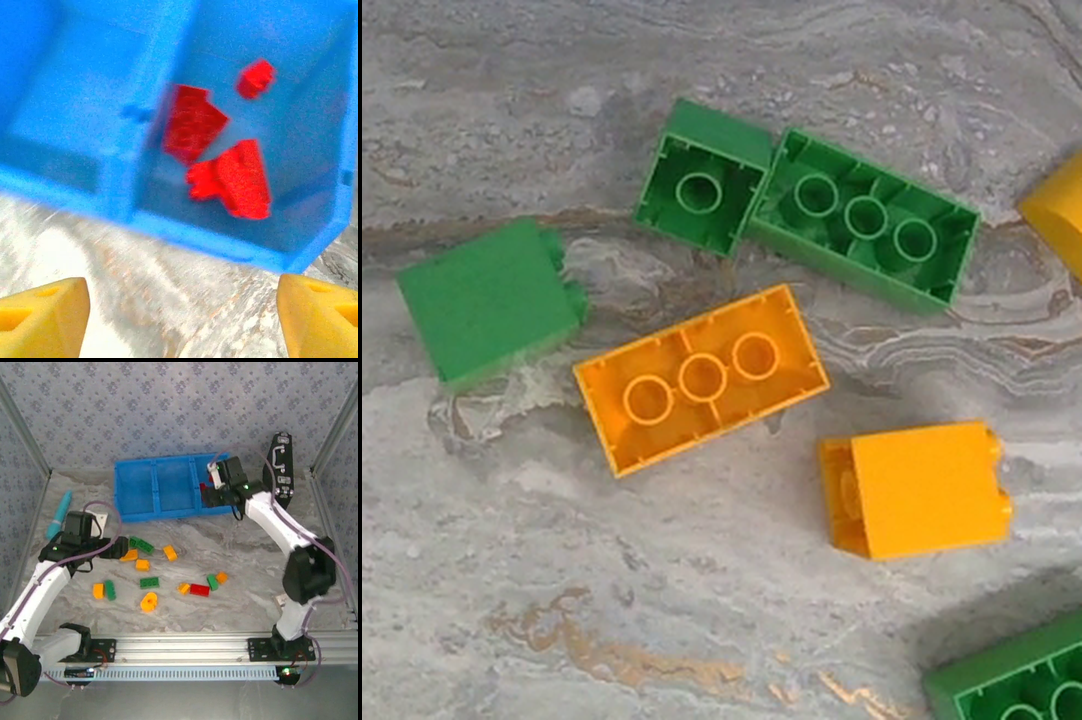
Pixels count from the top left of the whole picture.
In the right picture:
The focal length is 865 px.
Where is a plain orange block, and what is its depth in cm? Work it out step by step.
Pixel: (913, 491)
Edges: (825, 504), (1000, 481)
Span in pixels = sqrt((1000 - 825)^2 + (504 - 481)^2) = 177 px
Actual span ≈ 5.0 cm
Depth = focal length * actual span / span in pixels = 865 * 5.0 / 177 = 24.4 cm
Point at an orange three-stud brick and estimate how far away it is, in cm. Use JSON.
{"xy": [699, 376], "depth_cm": 23.9}
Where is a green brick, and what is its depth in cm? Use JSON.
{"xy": [490, 303], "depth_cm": 22.2}
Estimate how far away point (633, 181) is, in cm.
26.8
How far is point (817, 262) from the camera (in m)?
0.26
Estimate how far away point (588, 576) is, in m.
0.24
